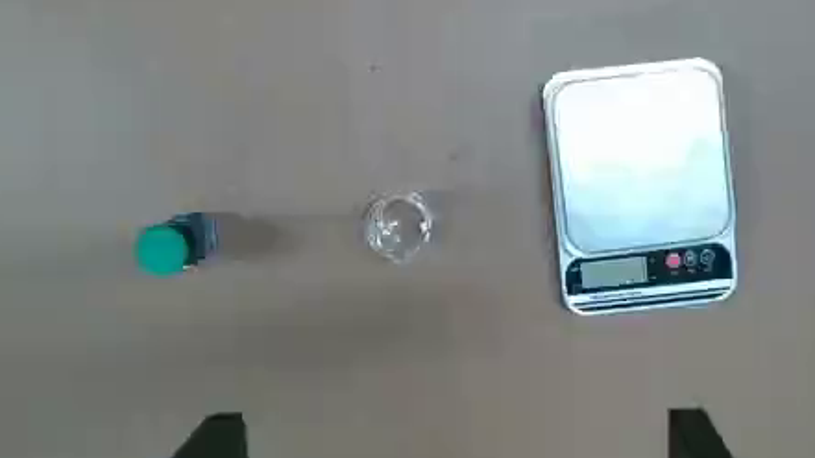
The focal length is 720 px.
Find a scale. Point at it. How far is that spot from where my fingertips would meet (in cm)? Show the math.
Where the fingertips would meet: pixel (463, 414), depth ≈ 15.6 cm
Scale: pixel (634, 132), depth ≈ 57.3 cm
Forward = object depth − fingertip depth = 57.3 − 15.6 = 41.7 cm
Right of the fingertips ≈ 11.4 cm
Down from the fingertips ≈ -8.0 cm
Total distance = √(forward² + right² + down²) = √(41.7² + 11.4² + (-8.0)²) = 44.0 cm
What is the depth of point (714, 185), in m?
0.577
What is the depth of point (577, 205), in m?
0.577
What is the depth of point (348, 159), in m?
0.602
